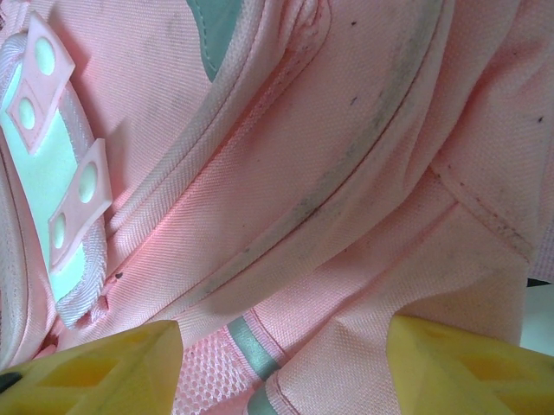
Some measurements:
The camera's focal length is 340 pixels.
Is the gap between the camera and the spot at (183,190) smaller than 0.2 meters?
Yes
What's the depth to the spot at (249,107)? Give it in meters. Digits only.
0.087
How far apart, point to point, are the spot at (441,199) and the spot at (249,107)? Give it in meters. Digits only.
0.051
